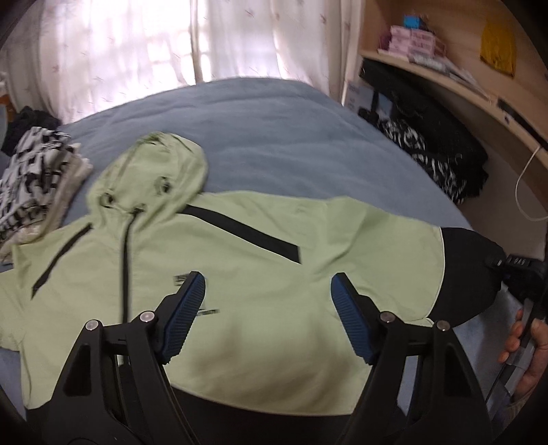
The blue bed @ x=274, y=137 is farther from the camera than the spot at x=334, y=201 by 14.4 centimeters.
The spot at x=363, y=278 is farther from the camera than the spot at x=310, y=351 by 5.6 centimeters.
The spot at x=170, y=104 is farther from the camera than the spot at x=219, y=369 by 46.9 centimeters.
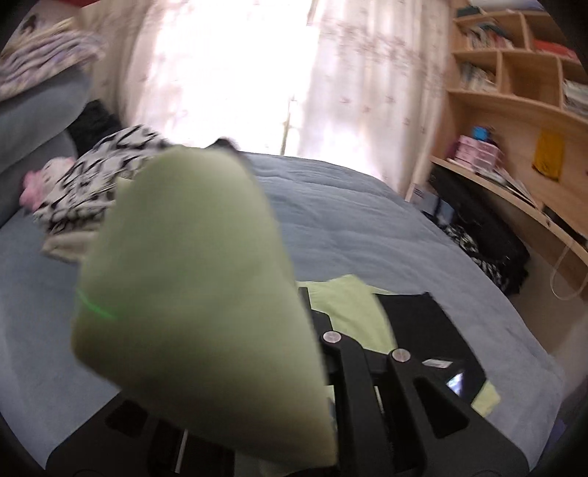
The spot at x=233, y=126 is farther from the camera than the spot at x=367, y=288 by 86.3 centimeters.
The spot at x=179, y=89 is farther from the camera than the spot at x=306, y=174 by 15.3 centimeters.
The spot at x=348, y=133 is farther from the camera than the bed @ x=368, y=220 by 62.6 centimeters.
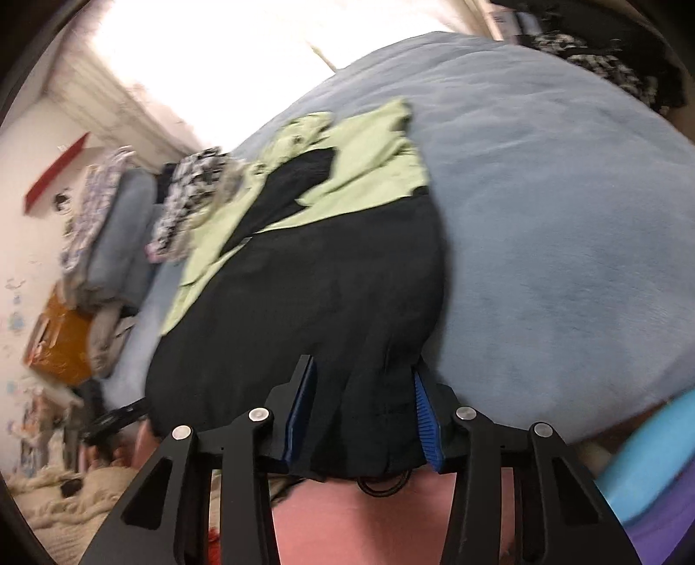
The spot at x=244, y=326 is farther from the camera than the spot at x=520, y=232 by 10.9 centimeters.
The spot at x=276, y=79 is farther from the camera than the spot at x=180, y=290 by 64.7 centimeters.
